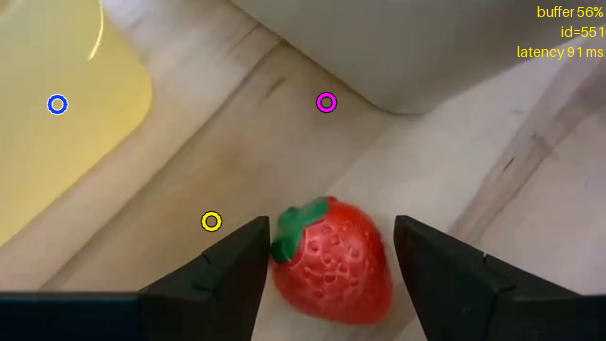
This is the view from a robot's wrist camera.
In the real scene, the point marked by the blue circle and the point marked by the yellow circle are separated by 59 millimetres, point to point.
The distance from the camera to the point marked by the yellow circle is 116 millimetres.
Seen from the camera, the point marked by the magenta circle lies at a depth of 123 millimetres.
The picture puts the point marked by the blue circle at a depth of 83 millimetres.
